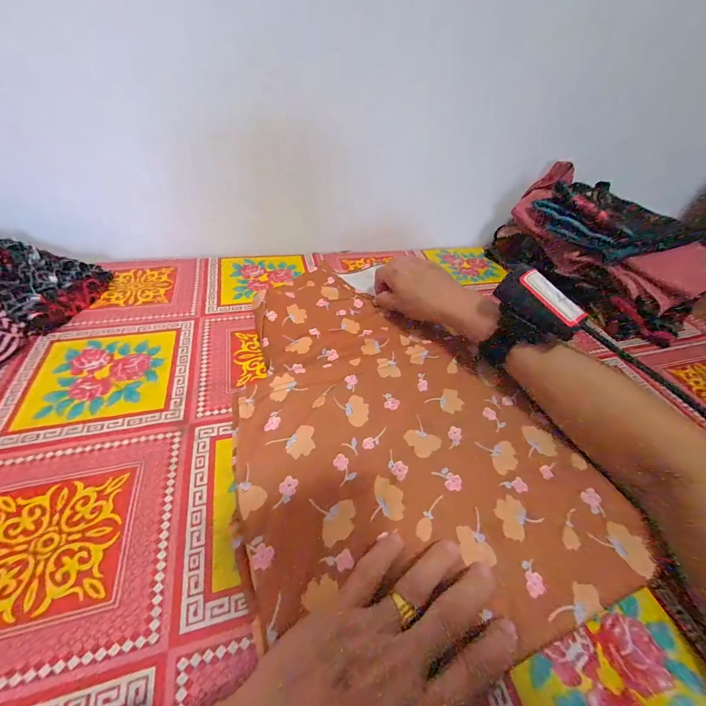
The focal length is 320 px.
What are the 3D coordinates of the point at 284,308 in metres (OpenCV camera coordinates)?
(-0.081, -0.053, 0.382)

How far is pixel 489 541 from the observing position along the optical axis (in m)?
0.229

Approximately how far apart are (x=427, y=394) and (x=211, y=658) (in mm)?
242

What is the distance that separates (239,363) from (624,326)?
47.9 centimetres

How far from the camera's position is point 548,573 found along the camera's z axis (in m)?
0.216

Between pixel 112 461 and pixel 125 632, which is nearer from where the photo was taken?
pixel 125 632

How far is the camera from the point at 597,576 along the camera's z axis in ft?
0.702

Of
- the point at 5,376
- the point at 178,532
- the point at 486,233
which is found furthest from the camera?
the point at 486,233

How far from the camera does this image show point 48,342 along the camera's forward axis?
32.9cm

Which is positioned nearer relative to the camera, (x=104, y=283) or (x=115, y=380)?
(x=115, y=380)

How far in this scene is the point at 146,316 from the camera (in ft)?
1.232

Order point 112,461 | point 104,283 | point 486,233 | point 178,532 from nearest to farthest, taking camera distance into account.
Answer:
point 178,532
point 112,461
point 104,283
point 486,233

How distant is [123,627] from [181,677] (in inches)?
1.79

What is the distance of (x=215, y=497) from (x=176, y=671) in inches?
3.66

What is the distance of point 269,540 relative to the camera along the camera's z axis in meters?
0.213

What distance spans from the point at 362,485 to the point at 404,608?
0.081m

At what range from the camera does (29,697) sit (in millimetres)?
167

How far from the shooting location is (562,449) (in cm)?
28.0

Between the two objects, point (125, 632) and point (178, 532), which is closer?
point (125, 632)

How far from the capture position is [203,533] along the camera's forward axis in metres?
0.225

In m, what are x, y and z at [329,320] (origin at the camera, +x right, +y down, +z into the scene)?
(-0.028, -0.039, 0.388)

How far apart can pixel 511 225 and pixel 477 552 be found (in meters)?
0.473

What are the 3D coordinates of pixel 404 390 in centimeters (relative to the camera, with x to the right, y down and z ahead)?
(5.0, 3.6, 31.2)
